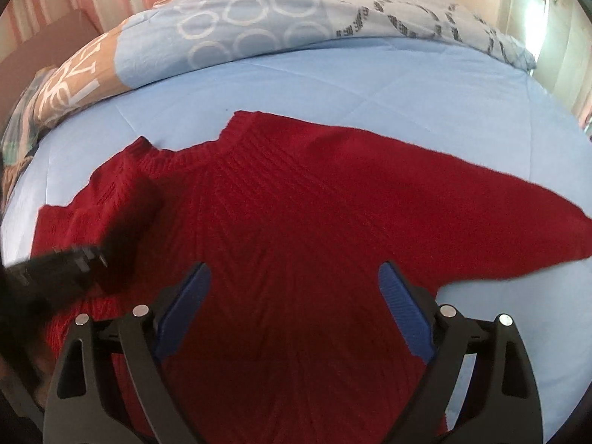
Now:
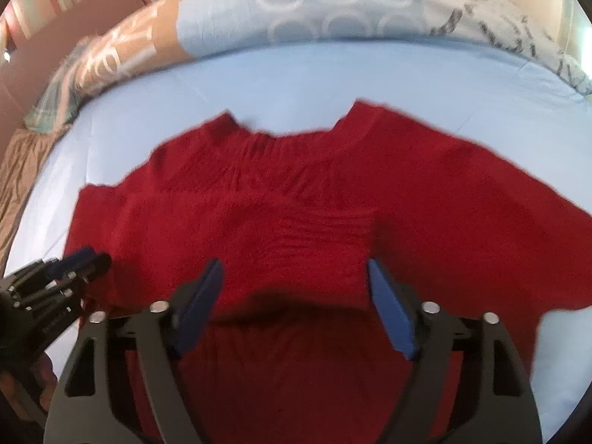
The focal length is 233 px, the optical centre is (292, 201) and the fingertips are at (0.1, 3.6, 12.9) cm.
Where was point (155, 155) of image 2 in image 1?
[93, 178]
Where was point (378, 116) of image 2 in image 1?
[252, 121]
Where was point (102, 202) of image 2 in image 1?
[55, 219]
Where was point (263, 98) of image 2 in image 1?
[173, 121]
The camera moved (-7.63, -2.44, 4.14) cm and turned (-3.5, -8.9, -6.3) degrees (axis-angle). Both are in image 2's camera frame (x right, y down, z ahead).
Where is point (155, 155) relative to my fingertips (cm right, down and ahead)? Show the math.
Match in image 1: (93, 178)
Lens distortion: too large to triangulate
Depth by eye ≈ 24.0 cm
Right of the camera ≈ -16.4 cm
Down from the camera ≈ -5.4 cm
Offset = (right, down, depth) − fingertips = (-16.4, -5.4, 24.0) − (0.1, 3.6, 12.9) = (-16.5, -9.0, 11.1) cm
Would the fingertips close on that exact spot? no
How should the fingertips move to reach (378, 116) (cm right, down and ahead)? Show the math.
Match in image 1: (252, 121)
Lens distortion: too large to triangulate
Depth by eye ≈ 19.7 cm
Right of the camera ≈ 8.1 cm
Down from the camera ≈ -7.9 cm
Offset = (right, down, depth) − fingertips = (8.1, -7.9, 19.7) − (0.1, 3.6, 12.9) = (8.0, -11.5, 6.8) cm
Would the fingertips close on that exact spot? no
